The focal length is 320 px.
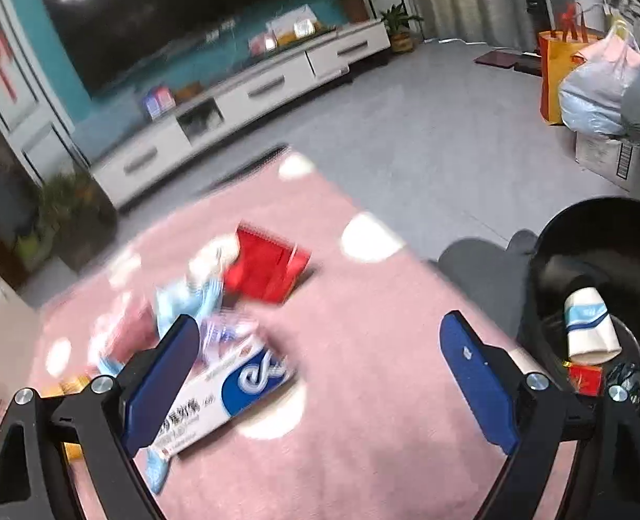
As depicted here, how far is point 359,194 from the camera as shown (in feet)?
3.412

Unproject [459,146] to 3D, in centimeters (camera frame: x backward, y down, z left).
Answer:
(-102.2, -39.3, -49.7)

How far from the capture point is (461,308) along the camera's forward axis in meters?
0.228

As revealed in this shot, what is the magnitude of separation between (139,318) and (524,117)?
1372 millimetres

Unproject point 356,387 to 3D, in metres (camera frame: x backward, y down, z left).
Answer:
(-0.219, 0.092, -0.026)

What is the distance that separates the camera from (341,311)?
0.267m

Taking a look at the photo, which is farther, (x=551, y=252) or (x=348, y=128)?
(x=348, y=128)

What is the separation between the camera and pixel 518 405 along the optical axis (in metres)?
0.065

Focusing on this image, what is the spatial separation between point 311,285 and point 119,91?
1966 millimetres

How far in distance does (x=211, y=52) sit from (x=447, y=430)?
2.082 m

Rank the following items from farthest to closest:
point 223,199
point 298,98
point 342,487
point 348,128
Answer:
point 298,98
point 348,128
point 223,199
point 342,487

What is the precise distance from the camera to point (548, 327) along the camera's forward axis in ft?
1.066

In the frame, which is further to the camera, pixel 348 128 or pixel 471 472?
pixel 348 128

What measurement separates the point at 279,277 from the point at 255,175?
9.78 inches

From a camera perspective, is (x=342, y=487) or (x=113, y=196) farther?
(x=113, y=196)

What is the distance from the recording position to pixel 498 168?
88.1cm

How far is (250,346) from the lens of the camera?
8.48 inches

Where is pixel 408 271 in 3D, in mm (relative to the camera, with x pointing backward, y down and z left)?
(-269, 11, -75)

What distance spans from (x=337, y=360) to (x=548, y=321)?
0.933 ft

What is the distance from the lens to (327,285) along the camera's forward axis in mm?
291

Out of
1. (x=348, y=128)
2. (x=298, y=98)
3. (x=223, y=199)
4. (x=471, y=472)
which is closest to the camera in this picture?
(x=471, y=472)

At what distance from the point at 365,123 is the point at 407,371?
136.2 centimetres

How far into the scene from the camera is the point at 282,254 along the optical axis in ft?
0.949
